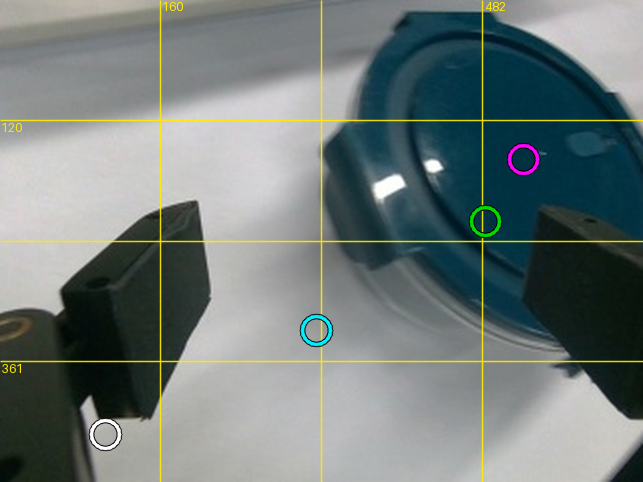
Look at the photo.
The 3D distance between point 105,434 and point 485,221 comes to 14.5 cm.
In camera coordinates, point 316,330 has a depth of 18.3 cm.
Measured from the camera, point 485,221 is 14.6 cm away.
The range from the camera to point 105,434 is 14.6 cm.
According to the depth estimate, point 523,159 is 16.4 cm from the camera.
